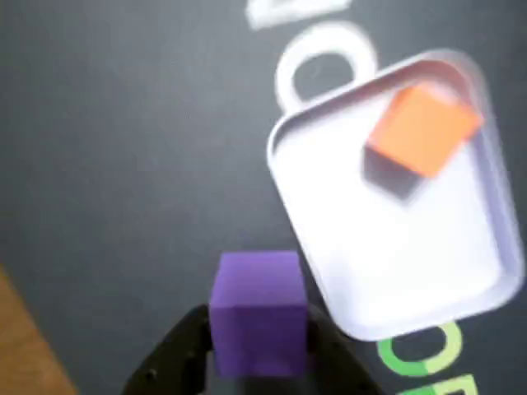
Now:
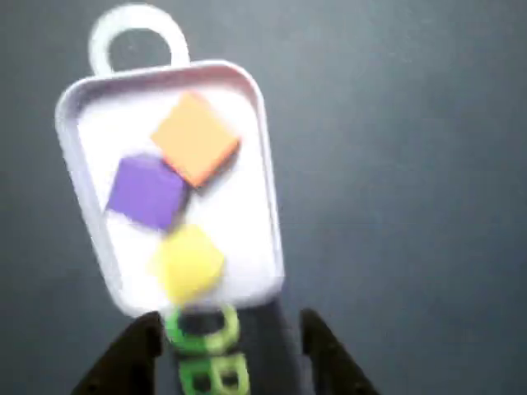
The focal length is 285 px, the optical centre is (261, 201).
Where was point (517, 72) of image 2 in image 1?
out of view
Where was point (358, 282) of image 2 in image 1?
out of view
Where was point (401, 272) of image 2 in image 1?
out of view
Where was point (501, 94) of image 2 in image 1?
out of view
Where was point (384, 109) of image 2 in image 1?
out of view
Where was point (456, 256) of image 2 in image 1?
out of view
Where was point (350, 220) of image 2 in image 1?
out of view
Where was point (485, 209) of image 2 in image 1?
out of view
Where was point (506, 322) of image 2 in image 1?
out of view
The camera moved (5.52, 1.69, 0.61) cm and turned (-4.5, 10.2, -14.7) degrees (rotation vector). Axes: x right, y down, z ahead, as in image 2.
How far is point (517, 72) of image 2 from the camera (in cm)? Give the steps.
Match in image 1: out of view, so can't triangulate
Estimated depth ≈ 12.4 cm
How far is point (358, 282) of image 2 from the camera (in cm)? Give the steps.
Match in image 1: out of view, so can't triangulate
Estimated depth ≈ 15.1 cm
